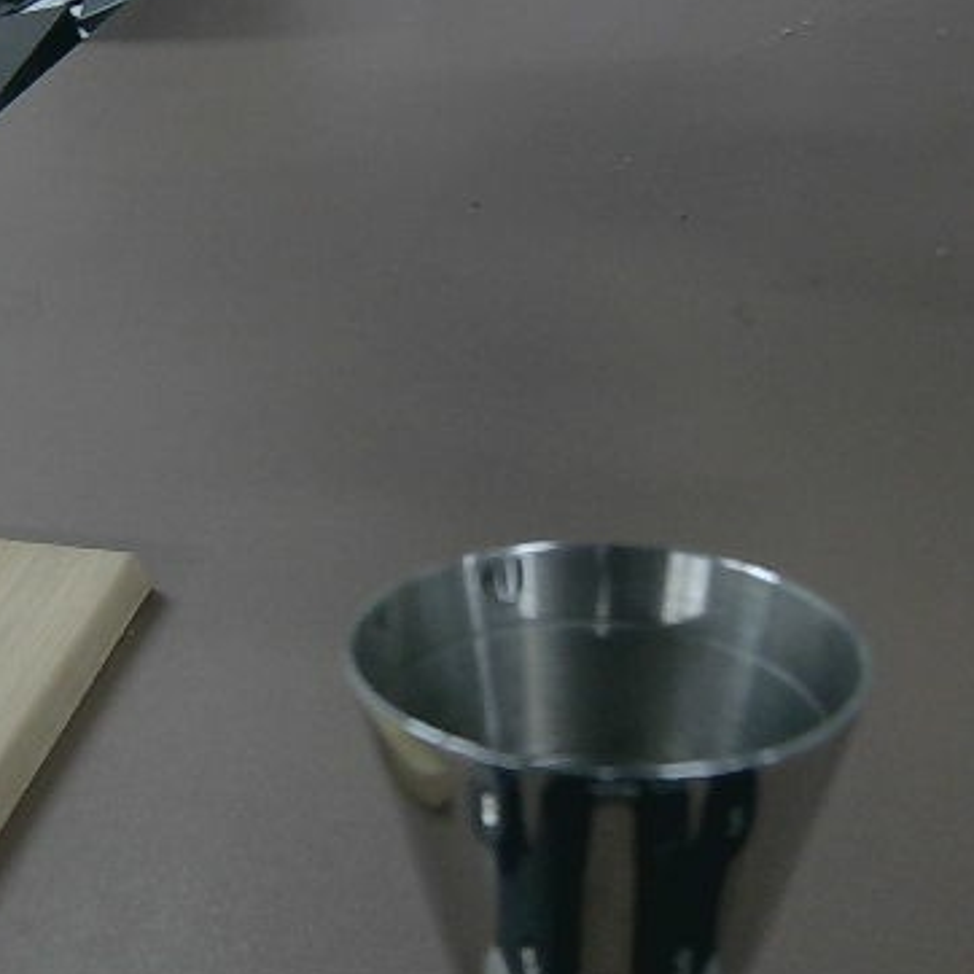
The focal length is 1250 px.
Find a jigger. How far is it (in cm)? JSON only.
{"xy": [612, 722], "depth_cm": 14.4}
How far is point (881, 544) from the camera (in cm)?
36.2
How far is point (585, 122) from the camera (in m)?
0.594
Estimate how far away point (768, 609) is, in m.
0.136
